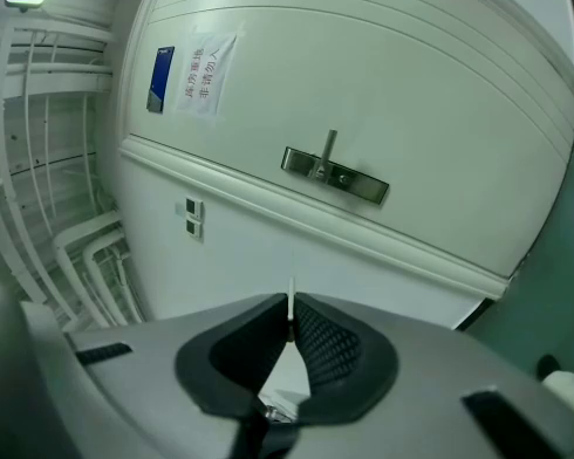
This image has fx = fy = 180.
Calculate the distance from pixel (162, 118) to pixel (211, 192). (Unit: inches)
15.6
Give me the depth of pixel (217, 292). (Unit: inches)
36.1
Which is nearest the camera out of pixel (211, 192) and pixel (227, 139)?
pixel (227, 139)
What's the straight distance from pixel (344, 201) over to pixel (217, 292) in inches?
31.6
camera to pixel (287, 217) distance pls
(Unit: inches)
22.6
